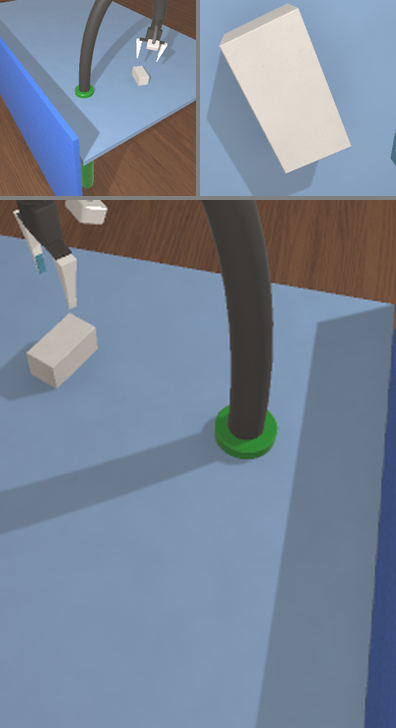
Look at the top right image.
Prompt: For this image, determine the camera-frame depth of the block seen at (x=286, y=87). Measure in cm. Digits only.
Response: 18.4

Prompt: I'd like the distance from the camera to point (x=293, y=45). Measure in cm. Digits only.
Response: 17.6

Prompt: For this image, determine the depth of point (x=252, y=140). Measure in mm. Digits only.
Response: 247

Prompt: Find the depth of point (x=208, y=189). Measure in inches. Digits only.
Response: 10.1

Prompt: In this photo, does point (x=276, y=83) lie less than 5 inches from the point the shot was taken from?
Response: nope

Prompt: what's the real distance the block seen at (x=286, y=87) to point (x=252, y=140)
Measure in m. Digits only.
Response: 0.082

